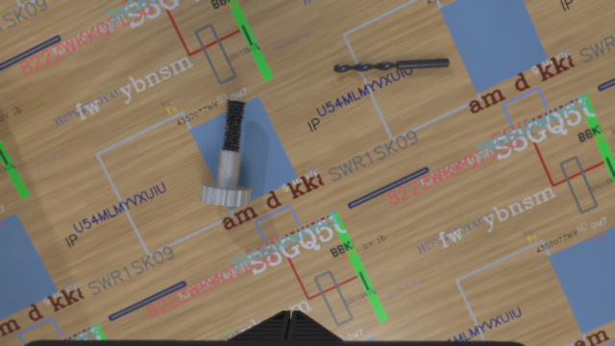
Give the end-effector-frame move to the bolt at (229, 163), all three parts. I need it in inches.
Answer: left by 1.5 / up by 2.0 / forward by 3.3
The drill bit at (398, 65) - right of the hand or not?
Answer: Yes
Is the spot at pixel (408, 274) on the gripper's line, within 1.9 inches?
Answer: No
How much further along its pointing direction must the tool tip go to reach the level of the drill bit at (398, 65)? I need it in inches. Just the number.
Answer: 3.9
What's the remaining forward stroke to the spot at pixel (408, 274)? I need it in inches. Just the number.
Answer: 4.1
